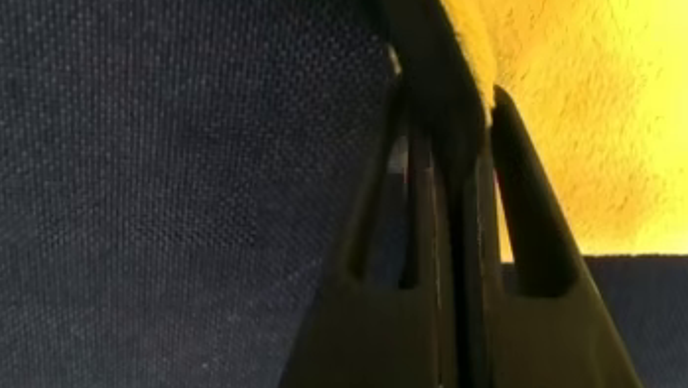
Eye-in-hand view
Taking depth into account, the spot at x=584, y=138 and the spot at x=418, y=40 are 5.9 centimetres apart.
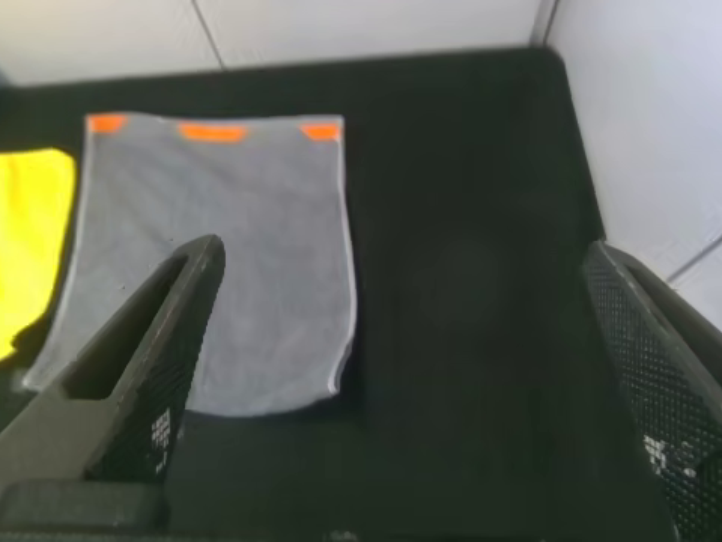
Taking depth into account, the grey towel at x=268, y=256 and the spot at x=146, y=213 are 15.7 centimetres apart.
